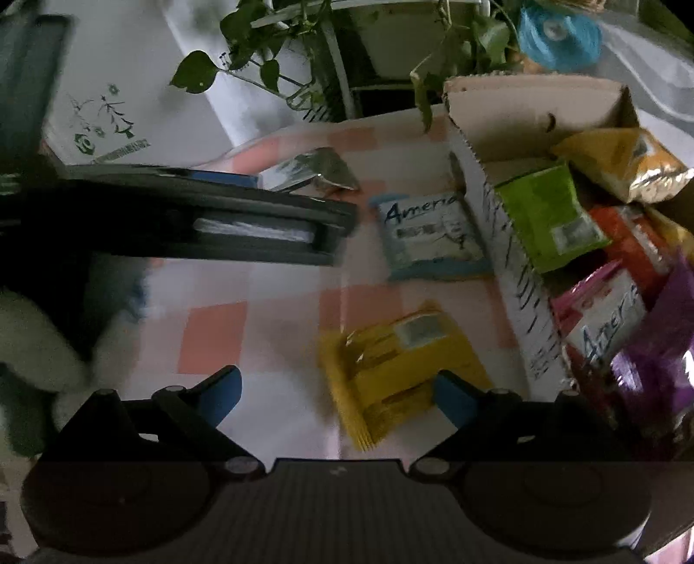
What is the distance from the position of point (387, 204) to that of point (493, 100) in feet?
0.394

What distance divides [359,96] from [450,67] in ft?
1.092

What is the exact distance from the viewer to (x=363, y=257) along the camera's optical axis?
22.8 centimetres

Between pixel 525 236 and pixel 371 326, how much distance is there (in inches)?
4.49

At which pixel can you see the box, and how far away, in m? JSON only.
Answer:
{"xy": [512, 260], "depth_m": 0.146}

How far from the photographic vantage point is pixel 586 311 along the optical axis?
4.98 inches

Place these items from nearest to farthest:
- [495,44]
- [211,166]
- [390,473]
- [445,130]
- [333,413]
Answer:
[390,473], [333,413], [495,44], [445,130], [211,166]

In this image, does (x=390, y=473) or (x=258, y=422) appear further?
(x=258, y=422)

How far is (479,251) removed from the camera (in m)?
0.192

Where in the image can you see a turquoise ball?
(559, 34)

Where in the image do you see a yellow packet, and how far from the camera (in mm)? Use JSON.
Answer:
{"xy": [399, 369], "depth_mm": 160}

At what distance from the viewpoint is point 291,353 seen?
20.2 centimetres

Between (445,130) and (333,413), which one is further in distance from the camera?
(445,130)

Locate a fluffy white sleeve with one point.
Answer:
(26, 339)

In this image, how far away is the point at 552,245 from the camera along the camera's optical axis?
0.159 m

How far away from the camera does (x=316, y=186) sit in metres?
0.262

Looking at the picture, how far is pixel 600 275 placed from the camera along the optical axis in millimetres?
128

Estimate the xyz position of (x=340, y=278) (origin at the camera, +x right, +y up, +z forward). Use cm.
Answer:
(0.2, 1.2, 22.4)

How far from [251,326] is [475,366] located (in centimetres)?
14.9

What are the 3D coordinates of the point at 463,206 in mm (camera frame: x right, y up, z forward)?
(89, 64, 210)

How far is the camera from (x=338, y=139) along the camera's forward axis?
1.075 feet
